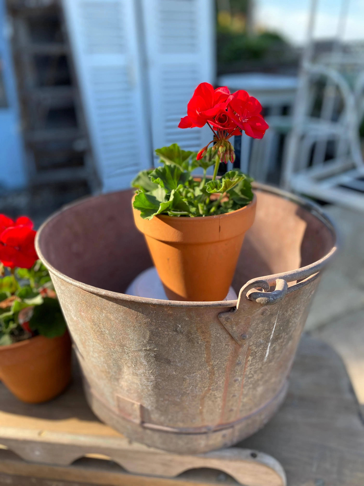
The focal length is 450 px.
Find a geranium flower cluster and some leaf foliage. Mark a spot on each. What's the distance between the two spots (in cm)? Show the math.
Geranium flower cluster: pixel (223, 117), depth: about 44.8 cm
Leaf foliage: pixel (188, 187), depth: about 57.6 cm
Offset in the image plane: about 6.3 cm
Depth offset = 57.6 - 44.8 = 12.8 cm
Total distance = sqrt(offset in the image plane^2 + depth offset^2) = sqrt(6.3^2 + 12.8^2) = 14.3 cm
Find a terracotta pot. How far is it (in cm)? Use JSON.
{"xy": [196, 251], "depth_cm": 53.2}
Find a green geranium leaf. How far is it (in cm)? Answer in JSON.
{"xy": [48, 319], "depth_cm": 64.9}
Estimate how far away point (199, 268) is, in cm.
54.9
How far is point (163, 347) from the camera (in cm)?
49.1
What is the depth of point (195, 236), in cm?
51.3
